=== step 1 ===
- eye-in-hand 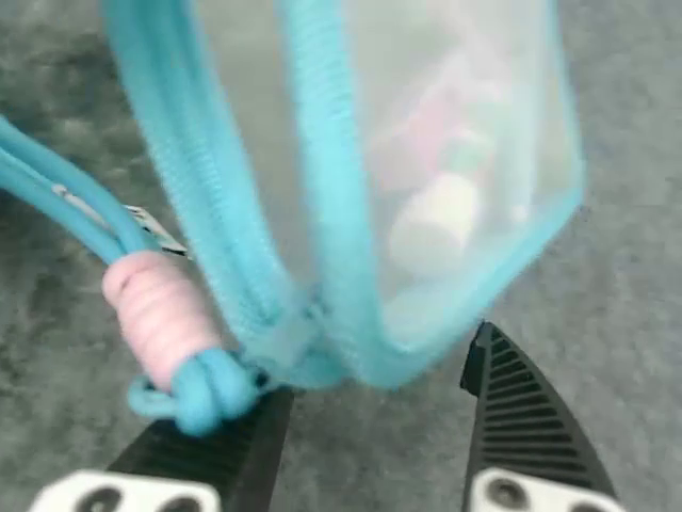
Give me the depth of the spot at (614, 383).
About 25.0 centimetres
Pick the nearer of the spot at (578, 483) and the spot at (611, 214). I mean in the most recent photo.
The spot at (578, 483)
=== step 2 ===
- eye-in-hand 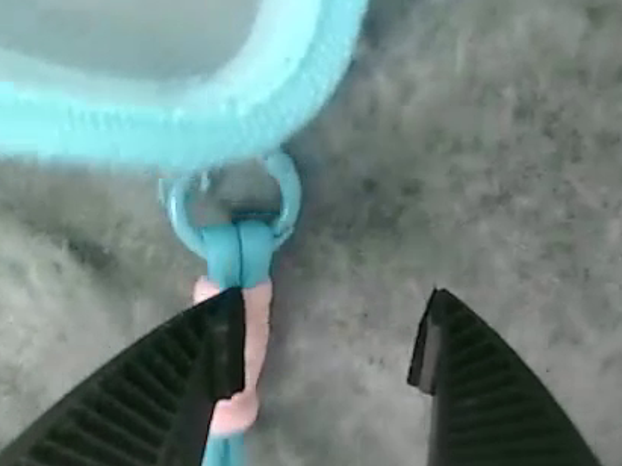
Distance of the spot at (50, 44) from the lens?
About 11.2 centimetres
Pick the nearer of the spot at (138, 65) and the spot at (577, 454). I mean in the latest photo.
The spot at (577, 454)
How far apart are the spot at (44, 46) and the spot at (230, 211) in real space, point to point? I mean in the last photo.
About 4.3 centimetres
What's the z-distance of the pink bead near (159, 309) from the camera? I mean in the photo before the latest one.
About 9.5 centimetres
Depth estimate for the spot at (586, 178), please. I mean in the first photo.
About 25.4 centimetres
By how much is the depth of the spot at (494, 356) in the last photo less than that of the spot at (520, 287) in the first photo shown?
11.6 centimetres
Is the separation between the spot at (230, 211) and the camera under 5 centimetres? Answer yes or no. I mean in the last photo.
No
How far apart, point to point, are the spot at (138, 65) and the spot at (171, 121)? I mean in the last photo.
About 1.3 centimetres
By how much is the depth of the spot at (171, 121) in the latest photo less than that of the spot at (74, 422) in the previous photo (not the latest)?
3.5 centimetres
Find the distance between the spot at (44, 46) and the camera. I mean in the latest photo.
About 11.2 centimetres
